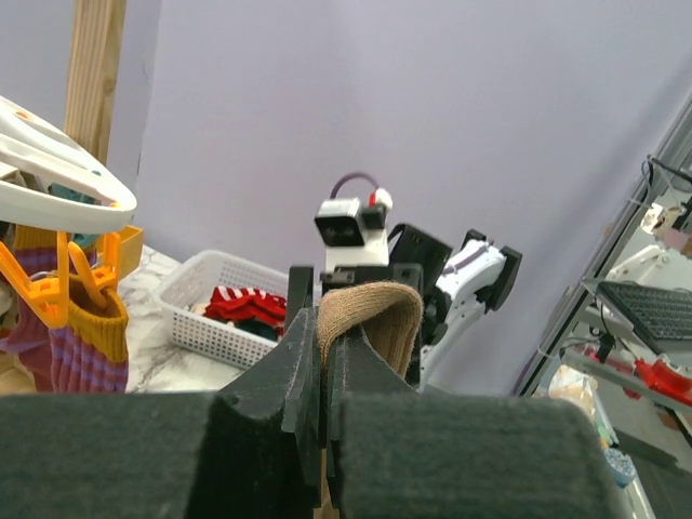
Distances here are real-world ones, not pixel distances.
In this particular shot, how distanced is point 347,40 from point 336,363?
0.853m

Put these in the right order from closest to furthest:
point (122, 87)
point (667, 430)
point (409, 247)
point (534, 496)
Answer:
point (534, 496) → point (409, 247) → point (122, 87) → point (667, 430)

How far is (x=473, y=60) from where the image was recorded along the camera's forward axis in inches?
29.86

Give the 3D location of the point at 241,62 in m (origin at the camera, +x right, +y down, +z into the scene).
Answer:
(-0.229, -0.430, 0.894)

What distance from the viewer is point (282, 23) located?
84.2cm

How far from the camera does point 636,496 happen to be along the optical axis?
0.806 meters

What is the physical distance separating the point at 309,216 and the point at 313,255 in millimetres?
91

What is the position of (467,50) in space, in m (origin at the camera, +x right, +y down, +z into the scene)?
(0.212, -0.386, 0.756)

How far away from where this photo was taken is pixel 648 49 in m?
0.676

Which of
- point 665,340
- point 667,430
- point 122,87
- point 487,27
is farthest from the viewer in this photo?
point 667,430

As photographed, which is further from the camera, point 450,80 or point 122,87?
point 122,87

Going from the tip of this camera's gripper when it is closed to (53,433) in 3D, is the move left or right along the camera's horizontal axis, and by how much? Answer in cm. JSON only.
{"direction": "left", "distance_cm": 1.6}

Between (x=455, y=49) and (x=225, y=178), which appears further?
(x=225, y=178)

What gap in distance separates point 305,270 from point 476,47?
1.975 ft

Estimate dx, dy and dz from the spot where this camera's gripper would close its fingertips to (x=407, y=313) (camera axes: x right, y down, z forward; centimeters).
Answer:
(2.4, -0.5, -2.4)

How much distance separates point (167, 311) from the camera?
2.399ft

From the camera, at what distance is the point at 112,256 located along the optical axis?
288mm

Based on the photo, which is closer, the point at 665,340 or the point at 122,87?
the point at 665,340

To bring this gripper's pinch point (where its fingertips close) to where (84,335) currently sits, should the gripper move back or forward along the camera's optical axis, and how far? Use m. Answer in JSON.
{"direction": "forward", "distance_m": 0.144}

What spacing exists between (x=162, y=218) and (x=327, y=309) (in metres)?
1.084

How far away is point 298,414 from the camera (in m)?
0.070

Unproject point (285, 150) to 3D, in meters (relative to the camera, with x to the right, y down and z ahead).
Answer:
(-0.139, -0.249, 0.924)

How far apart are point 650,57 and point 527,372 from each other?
60.3cm

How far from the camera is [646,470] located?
2265 mm

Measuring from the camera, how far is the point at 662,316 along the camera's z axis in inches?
27.20

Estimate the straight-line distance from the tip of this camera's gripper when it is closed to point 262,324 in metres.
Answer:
0.735

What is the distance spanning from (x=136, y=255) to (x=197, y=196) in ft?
0.955
